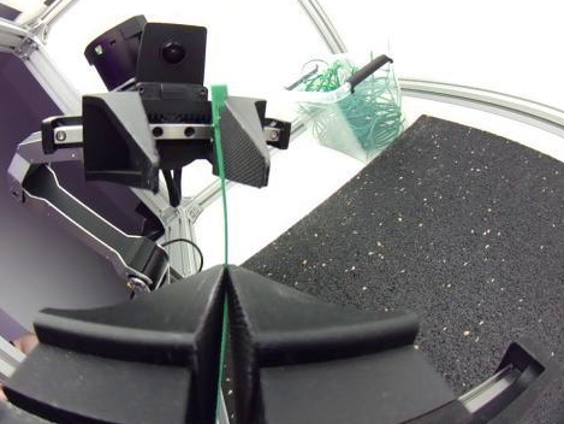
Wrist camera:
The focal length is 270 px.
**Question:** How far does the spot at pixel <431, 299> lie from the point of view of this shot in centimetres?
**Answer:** About 27.4 centimeters.

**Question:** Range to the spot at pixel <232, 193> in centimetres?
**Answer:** Approximately 76.8 centimeters.

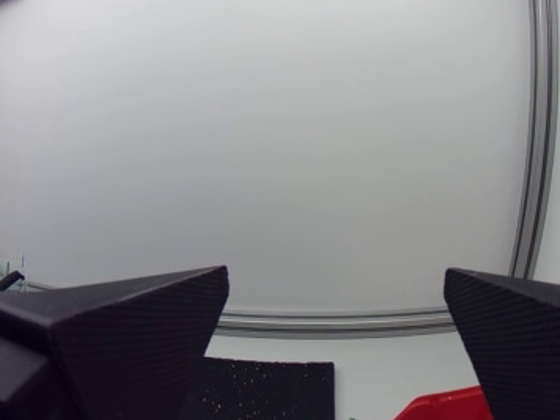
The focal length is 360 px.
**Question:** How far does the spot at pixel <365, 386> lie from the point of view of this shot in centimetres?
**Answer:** About 51.7 centimeters.

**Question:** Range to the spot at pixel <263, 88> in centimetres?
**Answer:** Approximately 56.6 centimeters.

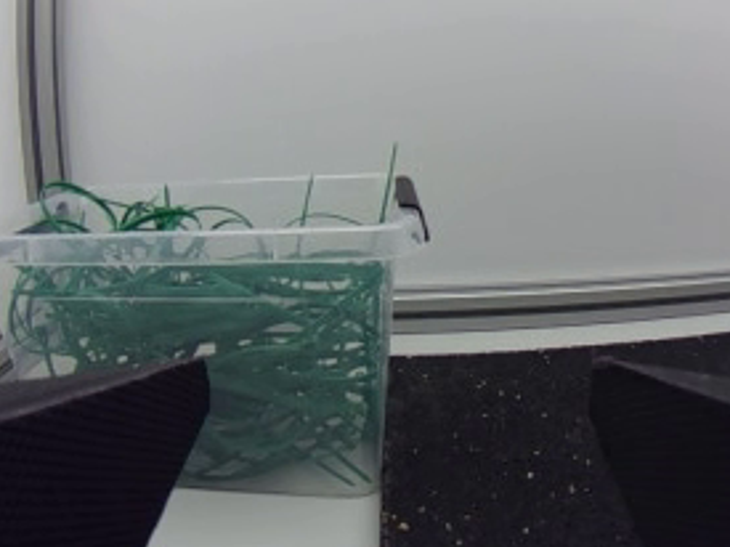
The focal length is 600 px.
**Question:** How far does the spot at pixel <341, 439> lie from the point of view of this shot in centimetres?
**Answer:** About 34.3 centimeters.

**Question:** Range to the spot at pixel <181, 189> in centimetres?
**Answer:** Approximately 45.3 centimeters.

